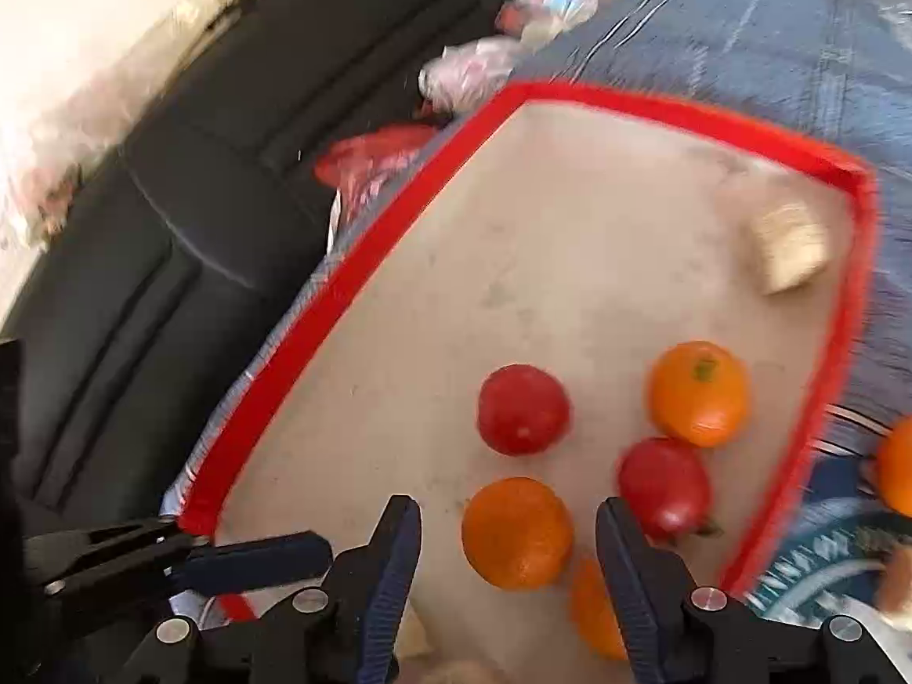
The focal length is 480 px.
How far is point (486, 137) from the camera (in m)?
0.247
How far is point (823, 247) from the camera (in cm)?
14.5
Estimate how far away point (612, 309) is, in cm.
19.2
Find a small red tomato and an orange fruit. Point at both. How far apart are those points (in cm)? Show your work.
Small red tomato: at (524, 405), depth ≈ 15.9 cm
Orange fruit: at (515, 529), depth ≈ 13.8 cm
Gap across the image ≈ 3.6 cm
Depth gap = 15.9 - 13.8 = 2.1 cm
Distance = sqrt(gap across the image^2 + depth gap^2) = sqrt(3.6^2 + 2.1^2) = 4.2 cm
